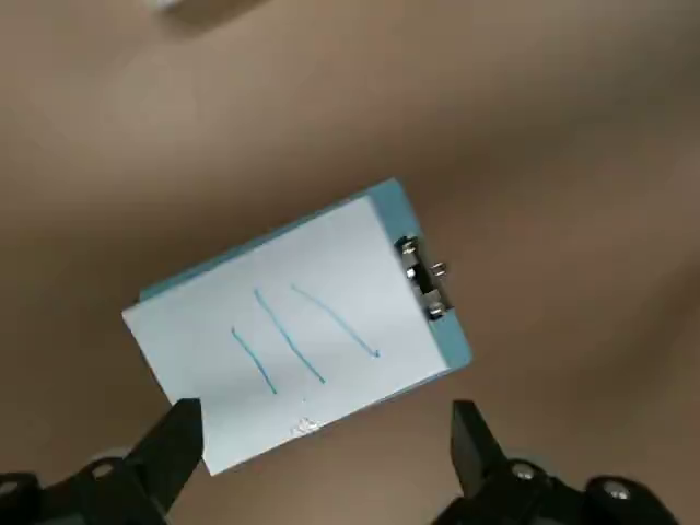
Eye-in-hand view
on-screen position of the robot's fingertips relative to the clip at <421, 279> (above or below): below
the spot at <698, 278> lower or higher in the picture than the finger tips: higher
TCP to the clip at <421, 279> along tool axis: 31 cm
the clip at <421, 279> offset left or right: right by 8 cm
